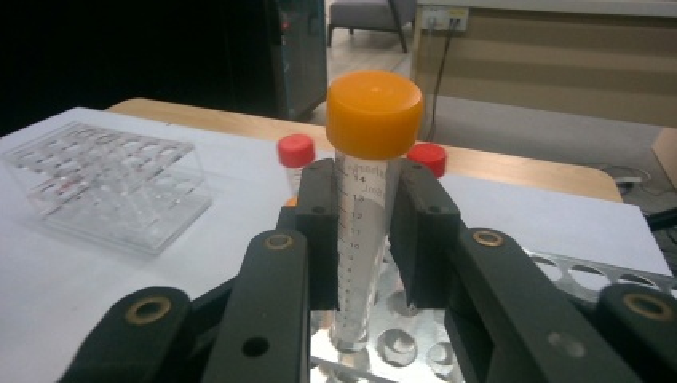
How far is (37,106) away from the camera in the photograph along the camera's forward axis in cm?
91.4

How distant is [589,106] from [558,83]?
0.505ft

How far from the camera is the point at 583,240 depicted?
31.1 centimetres

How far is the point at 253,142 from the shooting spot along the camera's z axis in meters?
0.471

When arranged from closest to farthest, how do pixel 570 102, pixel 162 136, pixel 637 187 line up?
pixel 162 136 < pixel 570 102 < pixel 637 187

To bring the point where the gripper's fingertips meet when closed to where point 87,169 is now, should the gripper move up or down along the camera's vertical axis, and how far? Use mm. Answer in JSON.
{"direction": "up", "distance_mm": 25}

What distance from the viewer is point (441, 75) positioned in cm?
143.0

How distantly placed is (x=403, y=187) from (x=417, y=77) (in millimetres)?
1519

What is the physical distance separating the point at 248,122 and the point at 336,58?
2775mm

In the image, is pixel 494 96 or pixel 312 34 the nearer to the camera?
pixel 494 96

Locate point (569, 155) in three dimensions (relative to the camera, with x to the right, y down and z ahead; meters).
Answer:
(1.171, -0.181, 1.749)

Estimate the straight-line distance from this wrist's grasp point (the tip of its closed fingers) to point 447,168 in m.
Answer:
0.361

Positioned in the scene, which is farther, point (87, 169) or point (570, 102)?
point (570, 102)

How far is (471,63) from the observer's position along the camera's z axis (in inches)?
54.08

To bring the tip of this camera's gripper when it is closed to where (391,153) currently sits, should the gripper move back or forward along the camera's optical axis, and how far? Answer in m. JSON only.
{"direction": "back", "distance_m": 0.043}

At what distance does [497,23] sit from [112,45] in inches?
52.13

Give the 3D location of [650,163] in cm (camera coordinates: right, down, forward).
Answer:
(151.2, -13.4, 166.8)

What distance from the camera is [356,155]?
0.070 m

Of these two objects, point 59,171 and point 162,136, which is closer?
point 59,171

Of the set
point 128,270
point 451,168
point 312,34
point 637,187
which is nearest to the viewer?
point 128,270

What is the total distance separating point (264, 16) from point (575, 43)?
3.838 ft

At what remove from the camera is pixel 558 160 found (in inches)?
67.47

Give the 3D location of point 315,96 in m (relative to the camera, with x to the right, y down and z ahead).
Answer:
(-0.134, -0.555, 2.034)

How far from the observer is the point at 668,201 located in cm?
143.3

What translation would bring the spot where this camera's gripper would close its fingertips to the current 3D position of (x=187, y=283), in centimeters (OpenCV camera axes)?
(-13.2, 6.9, 17.1)

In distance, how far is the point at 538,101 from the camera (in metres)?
1.376

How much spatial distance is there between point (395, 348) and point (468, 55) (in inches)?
56.54
